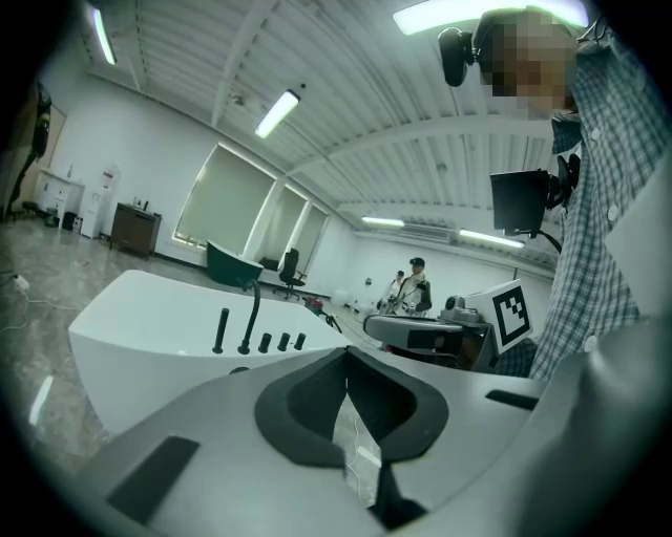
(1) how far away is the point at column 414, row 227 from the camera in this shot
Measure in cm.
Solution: 368.3 centimeters, roughly.
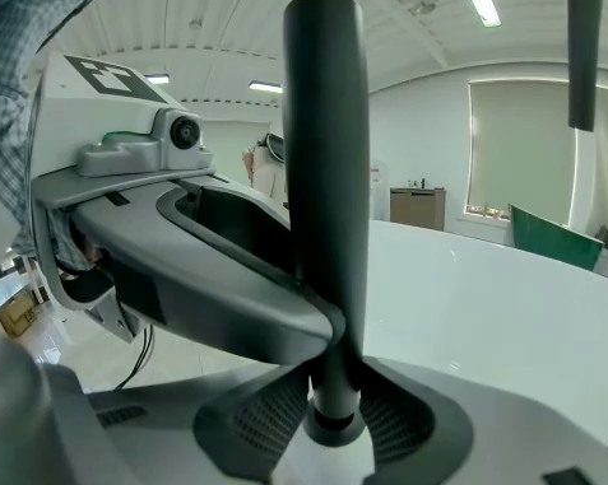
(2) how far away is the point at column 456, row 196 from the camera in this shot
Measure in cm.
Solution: 244.0 centimeters, roughly.
